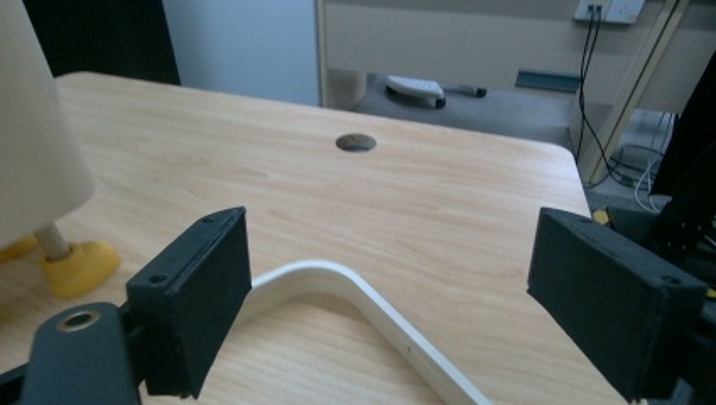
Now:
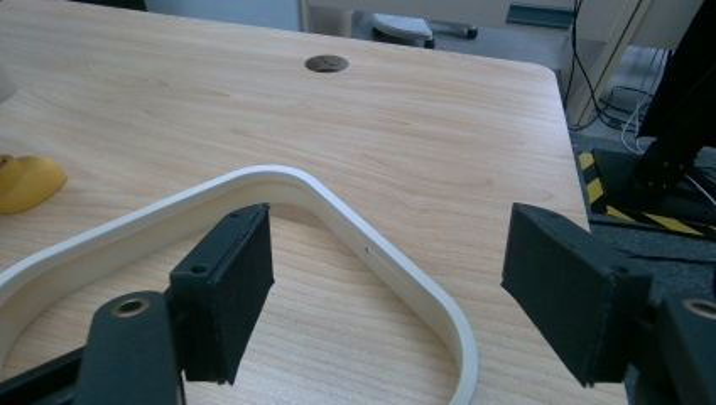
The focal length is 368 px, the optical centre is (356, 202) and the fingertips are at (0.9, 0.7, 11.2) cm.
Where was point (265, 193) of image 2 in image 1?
[308, 284]
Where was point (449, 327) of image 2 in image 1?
out of view
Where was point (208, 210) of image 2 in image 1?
[260, 303]
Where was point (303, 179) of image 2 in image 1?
[343, 274]
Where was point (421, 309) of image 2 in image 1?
out of view
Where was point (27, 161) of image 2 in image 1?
[89, 246]
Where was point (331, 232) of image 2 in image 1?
[372, 325]
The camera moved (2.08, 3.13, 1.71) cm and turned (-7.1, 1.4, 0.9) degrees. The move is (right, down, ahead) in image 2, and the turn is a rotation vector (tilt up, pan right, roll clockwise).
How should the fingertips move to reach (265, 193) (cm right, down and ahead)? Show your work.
Same point in image 1: (308, 284)
Lens distortion: small
Corrected for the turn = (308, 284) rotated by (7.1, -1.4, -0.9) degrees = (301, 238)
Shift in y = 238 - 193 = 45 px
Pixels from centre = 238 - 202 = 36 px
Depth = (focal length × move down - pixels from centre × move ahead) / shift = (368 × 3.13 - 36 × 1.71) / 45 = (1151.84 - 61.56) / 45 = 1090.28 / 45 = 24.2 cm
Right of the camera = (x - centre x) × depth / focal length = (265 - 356) × 24.2 / 368 = -6.0 cm
Down from the camera = (y - centre y) × depth / focal length = (193 - 202) × 24.2 / 368 = -0.6 cm
Offset = (right, down, depth) - fingertips = (-6.0, -0.6, 24.2) - (0.9, 0.7, 11.2) = (-6.9, -1.3, 13.0) cm
Between the fingers? no
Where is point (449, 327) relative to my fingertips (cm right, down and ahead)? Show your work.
Same point in image 1: out of view, so can't triangulate
Estimated depth ≈ 15.7 cm
Right of the camera = (x - centre x) × depth / focal length = (449 - 356) × 15.7 / 368 = 4.0 cm
Down from the camera = (y - centre y) × depth / focal length = (327 - 202) × 15.7 / 368 = 5.3 cm
Offset = (right, down, depth) - fingertips = (4.0, 5.3, 15.7) - (0.9, 0.7, 11.2) = (3.1, 4.6, 4.5) cm
Between the fingers? no
